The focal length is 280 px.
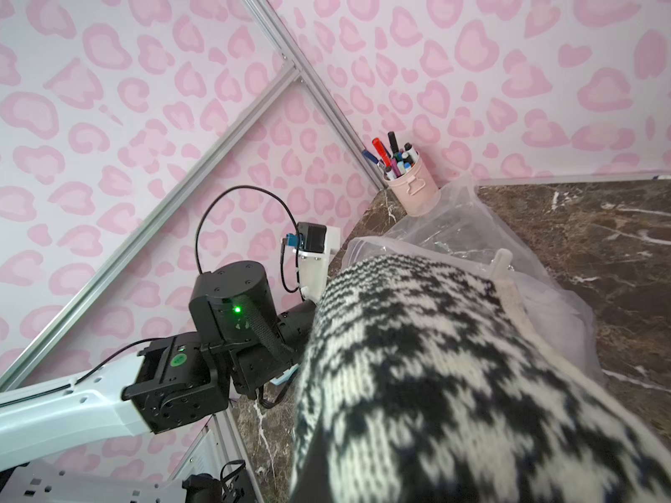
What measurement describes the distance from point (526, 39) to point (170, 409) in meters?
0.611

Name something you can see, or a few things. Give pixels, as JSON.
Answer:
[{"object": "blanket", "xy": [425, 370]}]

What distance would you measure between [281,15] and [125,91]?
1.202ft

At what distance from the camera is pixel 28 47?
49.1cm

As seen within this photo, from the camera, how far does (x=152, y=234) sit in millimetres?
589

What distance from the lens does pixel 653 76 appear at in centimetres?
33.8

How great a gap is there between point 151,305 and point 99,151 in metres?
0.309

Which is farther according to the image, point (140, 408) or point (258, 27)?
point (258, 27)

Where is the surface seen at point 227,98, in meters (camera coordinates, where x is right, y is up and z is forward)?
(-0.246, 0.327, 0.656)

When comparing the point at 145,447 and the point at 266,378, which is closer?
the point at 266,378

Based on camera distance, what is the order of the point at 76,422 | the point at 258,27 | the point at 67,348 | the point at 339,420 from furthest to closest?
the point at 258,27
the point at 67,348
the point at 76,422
the point at 339,420

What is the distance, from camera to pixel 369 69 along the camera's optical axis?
0.609 meters

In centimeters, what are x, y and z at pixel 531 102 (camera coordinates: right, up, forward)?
(32.3, 22.8, 45.3)

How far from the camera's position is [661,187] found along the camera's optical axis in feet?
1.232

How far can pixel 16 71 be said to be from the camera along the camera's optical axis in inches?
19.25

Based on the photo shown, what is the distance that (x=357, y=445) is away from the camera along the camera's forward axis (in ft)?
0.170

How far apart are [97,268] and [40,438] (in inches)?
16.54

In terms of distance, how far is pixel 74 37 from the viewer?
51.7 cm
